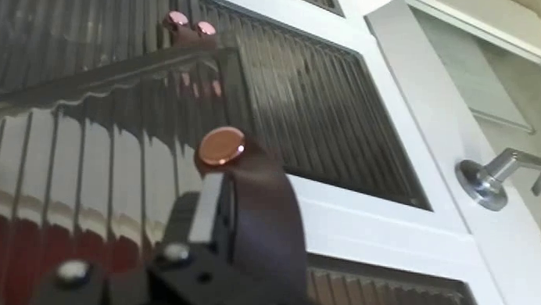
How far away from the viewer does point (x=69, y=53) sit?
372 mm or so.
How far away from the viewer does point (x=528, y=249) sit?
832 mm or so.
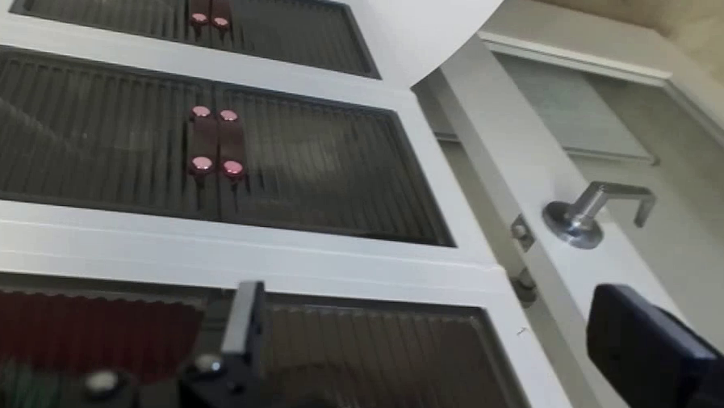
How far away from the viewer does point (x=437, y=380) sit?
381 mm or so.
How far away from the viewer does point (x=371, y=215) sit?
490 mm or so.
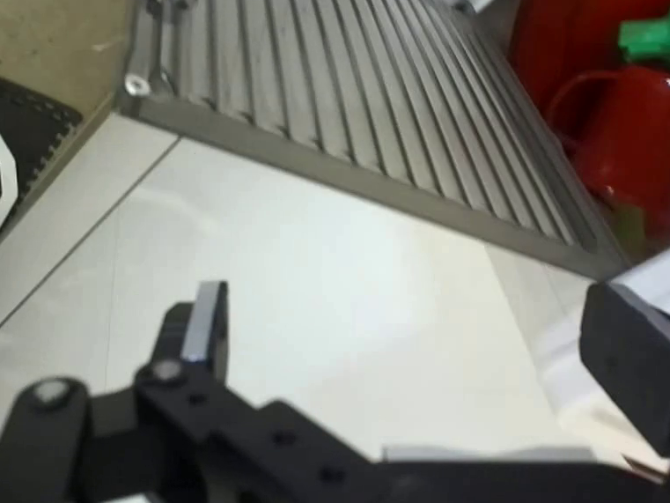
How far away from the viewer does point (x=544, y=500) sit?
93 mm or so.
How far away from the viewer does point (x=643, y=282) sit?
232 mm or so.
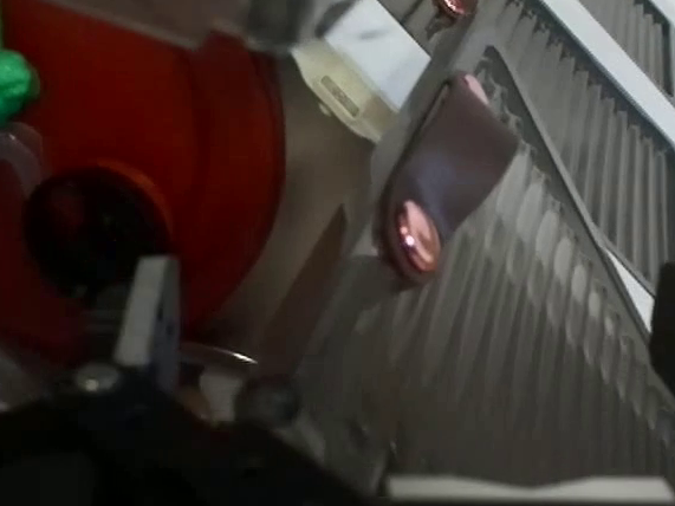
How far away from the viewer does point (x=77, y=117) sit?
382 mm or so.
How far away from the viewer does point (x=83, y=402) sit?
111 mm or so.
